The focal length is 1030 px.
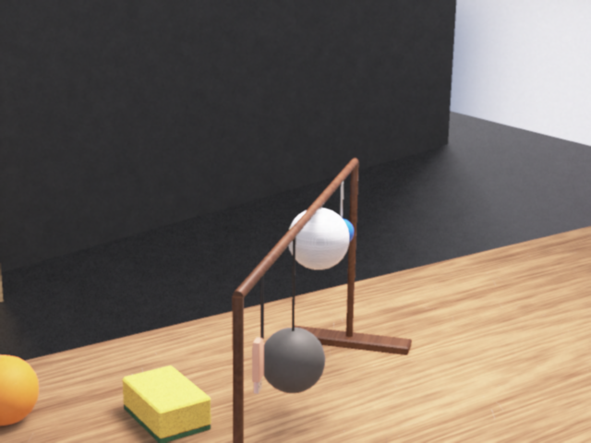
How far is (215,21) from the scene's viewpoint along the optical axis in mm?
4475

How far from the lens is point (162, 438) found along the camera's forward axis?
3.582ft

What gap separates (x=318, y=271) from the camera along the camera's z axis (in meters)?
3.969

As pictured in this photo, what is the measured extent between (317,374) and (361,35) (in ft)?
14.402

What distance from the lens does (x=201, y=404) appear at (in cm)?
110.7

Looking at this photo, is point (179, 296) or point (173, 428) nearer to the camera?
point (173, 428)

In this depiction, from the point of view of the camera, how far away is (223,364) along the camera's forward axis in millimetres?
1283

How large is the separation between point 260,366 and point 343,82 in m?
4.405

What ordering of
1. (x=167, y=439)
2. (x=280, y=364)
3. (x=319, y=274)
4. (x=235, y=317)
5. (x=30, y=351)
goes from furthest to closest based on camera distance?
(x=319, y=274) → (x=30, y=351) → (x=167, y=439) → (x=280, y=364) → (x=235, y=317)

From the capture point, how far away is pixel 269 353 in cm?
102.3

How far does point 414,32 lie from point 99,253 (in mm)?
2358

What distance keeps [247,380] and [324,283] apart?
8.566 ft

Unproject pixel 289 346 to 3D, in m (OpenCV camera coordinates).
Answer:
(-0.006, 0.124, 1.016)

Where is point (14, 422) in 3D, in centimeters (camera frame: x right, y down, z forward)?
(-30.5, 21.8, 111.4)

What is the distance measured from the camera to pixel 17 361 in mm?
1121

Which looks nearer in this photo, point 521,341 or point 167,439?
point 167,439

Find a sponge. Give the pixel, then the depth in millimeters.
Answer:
(166,404), 1095 millimeters

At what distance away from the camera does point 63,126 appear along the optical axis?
3985mm
